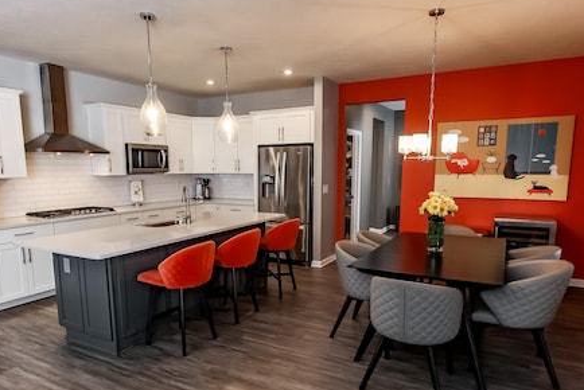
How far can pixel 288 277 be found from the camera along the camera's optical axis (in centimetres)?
531

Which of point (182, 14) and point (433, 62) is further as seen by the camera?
point (433, 62)

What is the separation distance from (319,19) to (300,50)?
0.90 m

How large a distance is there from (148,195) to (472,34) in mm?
4895

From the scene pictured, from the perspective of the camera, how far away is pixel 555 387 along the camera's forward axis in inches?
103

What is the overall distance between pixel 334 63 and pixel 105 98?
3223mm

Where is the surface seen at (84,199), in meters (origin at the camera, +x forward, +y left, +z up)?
(5.29, 2.87, -0.08)

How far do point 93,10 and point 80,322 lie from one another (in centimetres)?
251

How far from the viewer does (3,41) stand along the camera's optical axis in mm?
3823

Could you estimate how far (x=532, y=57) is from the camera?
4.77 metres

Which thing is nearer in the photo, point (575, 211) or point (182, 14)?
point (182, 14)

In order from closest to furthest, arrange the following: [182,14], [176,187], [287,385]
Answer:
[287,385]
[182,14]
[176,187]

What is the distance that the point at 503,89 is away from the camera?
5.15m

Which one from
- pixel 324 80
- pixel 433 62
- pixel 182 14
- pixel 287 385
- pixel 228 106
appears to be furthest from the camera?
pixel 324 80

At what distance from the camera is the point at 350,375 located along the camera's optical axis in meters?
2.79

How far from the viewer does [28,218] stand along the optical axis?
4.34 m

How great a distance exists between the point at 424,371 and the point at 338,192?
144 inches

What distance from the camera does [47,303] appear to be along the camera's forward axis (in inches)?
167

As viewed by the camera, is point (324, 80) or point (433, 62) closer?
point (433, 62)

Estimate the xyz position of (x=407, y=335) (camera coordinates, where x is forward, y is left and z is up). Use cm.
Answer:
(244, -72, -89)

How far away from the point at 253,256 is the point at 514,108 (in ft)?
12.4

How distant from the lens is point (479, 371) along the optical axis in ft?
8.47

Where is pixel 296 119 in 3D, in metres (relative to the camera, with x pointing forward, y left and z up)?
(5.79, -0.05, 1.08)
